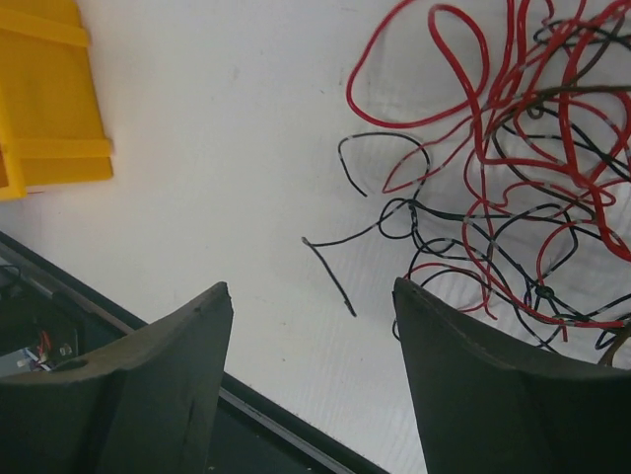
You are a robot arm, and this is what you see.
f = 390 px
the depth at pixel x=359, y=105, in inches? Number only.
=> 8.3
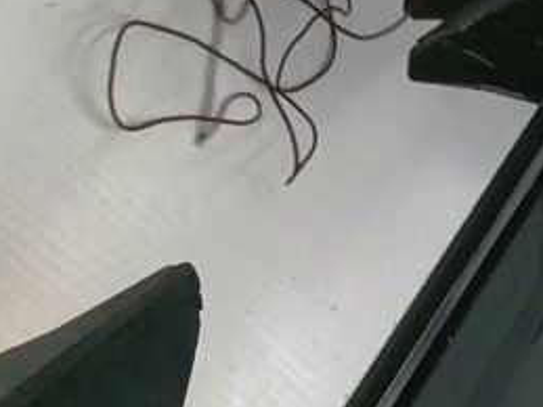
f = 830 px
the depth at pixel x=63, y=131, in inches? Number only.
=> 12.2
